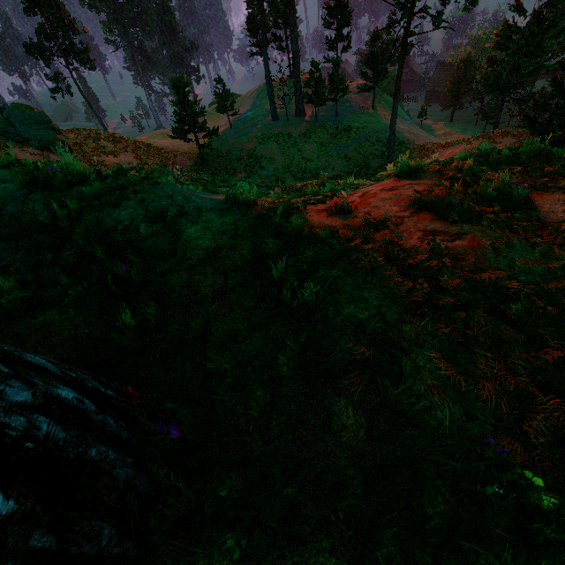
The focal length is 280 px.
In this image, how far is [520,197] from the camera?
4426 mm

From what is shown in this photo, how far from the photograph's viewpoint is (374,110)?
40.4 meters

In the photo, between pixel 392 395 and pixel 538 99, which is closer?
pixel 392 395

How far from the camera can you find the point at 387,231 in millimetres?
3738

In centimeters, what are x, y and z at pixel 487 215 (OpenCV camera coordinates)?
(279, -91, 385)

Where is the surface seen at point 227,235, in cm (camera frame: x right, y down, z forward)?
(-69, -59, 354)

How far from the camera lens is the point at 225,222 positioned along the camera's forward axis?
148 inches

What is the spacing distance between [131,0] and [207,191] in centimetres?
8871

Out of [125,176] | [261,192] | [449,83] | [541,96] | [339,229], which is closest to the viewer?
[339,229]

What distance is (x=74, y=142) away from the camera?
25.7 m

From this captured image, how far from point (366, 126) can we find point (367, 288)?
38.2 meters

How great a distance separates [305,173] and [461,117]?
5785 cm

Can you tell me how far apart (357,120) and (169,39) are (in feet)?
208

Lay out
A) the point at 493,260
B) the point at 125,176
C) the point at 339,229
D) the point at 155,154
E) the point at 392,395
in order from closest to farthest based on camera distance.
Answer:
the point at 392,395, the point at 493,260, the point at 339,229, the point at 125,176, the point at 155,154

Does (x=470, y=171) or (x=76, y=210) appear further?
(x=470, y=171)

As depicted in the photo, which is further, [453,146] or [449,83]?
[449,83]

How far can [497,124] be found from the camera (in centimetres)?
3834

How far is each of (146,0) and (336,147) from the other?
8163 centimetres

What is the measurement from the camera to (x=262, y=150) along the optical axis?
33.2 meters

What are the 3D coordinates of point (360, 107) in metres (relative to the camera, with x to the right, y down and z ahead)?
(11.39, -25.55, 41.19)

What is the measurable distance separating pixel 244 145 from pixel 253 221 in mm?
34887

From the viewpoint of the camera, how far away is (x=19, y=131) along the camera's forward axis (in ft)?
69.7

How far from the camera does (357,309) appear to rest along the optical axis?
2.52 m
